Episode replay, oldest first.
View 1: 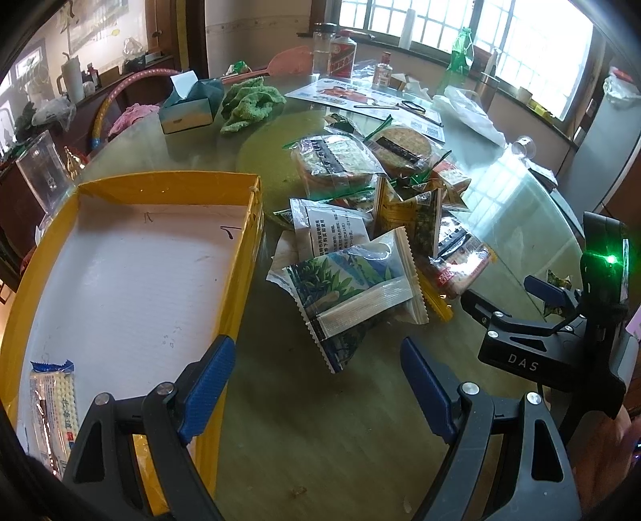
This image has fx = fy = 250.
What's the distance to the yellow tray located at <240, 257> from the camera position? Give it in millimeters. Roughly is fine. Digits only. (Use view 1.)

138

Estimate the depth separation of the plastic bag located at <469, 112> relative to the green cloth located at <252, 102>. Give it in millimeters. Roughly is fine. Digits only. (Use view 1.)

88

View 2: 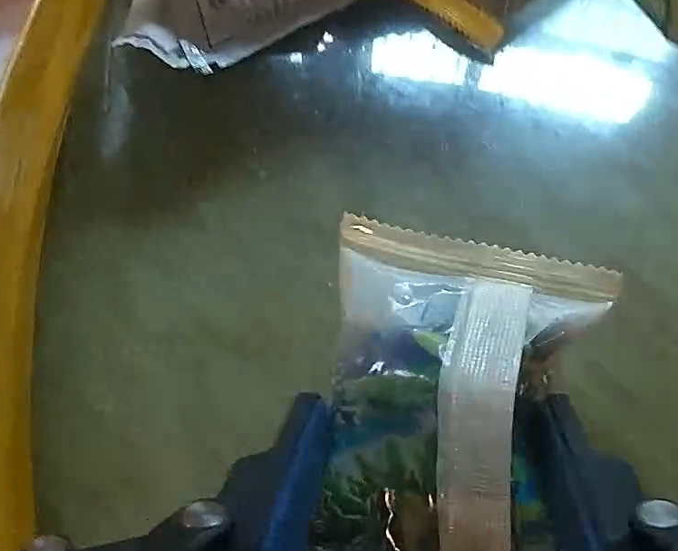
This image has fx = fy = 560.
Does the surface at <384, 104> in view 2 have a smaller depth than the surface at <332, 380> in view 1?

no

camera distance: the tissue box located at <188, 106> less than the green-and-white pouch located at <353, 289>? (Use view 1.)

no

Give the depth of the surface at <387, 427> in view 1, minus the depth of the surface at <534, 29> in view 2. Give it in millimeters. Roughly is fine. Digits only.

-71

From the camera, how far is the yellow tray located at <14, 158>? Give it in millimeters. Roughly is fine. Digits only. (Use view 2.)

127

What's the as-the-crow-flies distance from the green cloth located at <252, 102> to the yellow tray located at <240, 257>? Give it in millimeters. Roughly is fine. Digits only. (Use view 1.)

288

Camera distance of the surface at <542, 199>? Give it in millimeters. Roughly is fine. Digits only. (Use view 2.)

186

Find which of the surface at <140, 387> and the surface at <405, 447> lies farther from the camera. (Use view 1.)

surface at <405, 447>

